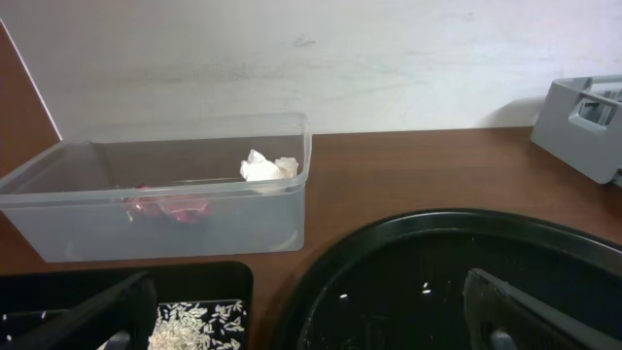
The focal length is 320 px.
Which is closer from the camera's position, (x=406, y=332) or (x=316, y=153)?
(x=406, y=332)

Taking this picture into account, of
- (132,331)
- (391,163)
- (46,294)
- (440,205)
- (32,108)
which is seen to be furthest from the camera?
(32,108)

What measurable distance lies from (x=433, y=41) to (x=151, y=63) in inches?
19.95

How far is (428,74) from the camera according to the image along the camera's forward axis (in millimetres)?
565

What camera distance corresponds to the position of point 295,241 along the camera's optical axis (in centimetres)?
33.6

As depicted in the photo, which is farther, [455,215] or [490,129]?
[490,129]

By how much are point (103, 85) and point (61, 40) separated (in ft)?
0.308

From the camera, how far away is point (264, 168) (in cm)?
42.2

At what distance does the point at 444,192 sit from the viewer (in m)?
0.433

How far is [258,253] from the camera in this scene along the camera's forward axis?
1.144ft

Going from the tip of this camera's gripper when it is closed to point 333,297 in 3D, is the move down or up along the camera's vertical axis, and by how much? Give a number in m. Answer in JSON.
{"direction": "down", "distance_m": 0.078}

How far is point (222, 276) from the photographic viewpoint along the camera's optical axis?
0.289m

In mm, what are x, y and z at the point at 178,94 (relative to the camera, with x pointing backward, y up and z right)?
(-604, 156, -257)

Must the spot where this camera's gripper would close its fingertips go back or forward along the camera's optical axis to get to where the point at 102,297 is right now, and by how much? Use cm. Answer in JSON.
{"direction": "back", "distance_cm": 2.1}

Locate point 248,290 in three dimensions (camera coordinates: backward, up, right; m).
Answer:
(-0.284, -0.103, -0.057)

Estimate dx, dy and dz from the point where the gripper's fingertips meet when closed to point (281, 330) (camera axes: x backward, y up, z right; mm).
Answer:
(-152, -87, -23)

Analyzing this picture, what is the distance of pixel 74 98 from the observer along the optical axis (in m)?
0.617

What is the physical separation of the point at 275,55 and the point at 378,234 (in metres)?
0.378

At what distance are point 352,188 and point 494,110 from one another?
348 mm

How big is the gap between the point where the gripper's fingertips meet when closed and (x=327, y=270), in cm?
21.7

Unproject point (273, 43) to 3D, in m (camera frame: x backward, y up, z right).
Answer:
(-0.549, 0.232, -0.067)

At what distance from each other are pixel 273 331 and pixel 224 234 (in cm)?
10.8

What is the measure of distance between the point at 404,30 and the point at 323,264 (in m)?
0.428

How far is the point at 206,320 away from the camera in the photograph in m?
0.278

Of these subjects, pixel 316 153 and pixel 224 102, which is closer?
pixel 316 153

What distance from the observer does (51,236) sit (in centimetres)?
32.2

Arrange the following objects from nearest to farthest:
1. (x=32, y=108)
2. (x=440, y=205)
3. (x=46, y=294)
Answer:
(x=46, y=294)
(x=440, y=205)
(x=32, y=108)
